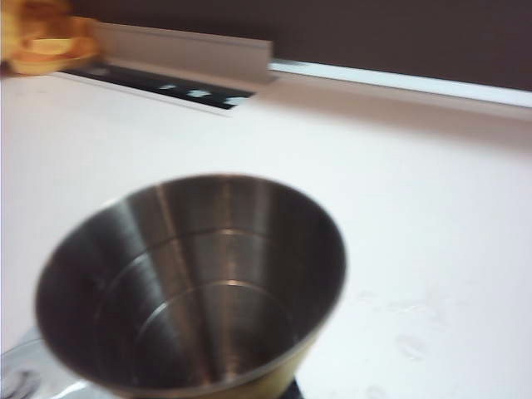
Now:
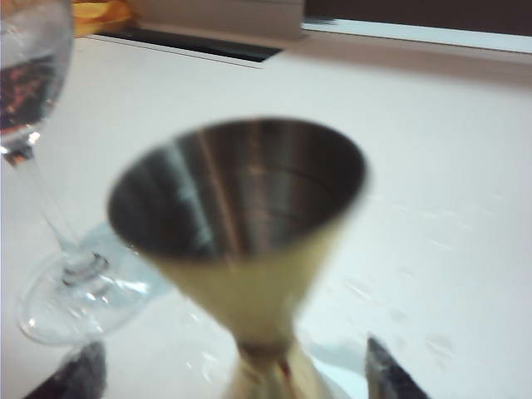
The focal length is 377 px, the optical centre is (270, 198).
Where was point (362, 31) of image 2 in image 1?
[331, 75]
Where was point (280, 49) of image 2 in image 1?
[249, 93]
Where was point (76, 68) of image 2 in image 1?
[37, 112]
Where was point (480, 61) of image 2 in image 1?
[446, 111]
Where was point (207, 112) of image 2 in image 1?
[172, 169]
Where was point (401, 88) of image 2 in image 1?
[370, 142]
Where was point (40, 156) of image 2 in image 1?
out of view
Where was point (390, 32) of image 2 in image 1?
[358, 77]
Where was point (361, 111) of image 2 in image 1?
[329, 170]
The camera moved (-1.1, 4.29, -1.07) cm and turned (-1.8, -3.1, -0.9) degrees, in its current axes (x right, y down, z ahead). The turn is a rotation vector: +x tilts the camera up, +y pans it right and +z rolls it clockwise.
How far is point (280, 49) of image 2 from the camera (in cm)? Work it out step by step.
Same point in image 1: (249, 93)
Lens distortion: small
With the camera's turn undone = (249, 93) rotated by (1.8, 3.1, 0.9) degrees = (271, 80)
Disparity in y = 80 - 49 = 31 px
Pixels from centre = 80 - 198 = -118 px
Depth = (focal length × move down - pixels from centre × move ahead) / disparity = (377 × 4.29 - (-118) × (-1.07)) / 31 = (1617.33 - 126.26) / 31 = 1491.07 / 31 = 48.1 cm
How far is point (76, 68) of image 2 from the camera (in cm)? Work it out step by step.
Same point in image 1: (37, 112)
Lens distortion: small
With the camera's turn undone = (37, 112) rotated by (1.8, 3.1, 0.9) degrees = (64, 99)
Disparity in y = 99 - 68 = 31 px
Pixels from centre = 99 - 198 = -99 px
Depth = (focal length × move down - pixels from centre × move ahead) / disparity = (377 × 4.29 - (-99) × (-1.07)) / 31 = (1617.33 - 105.93) / 31 = 1511.4 / 31 = 48.8 cm
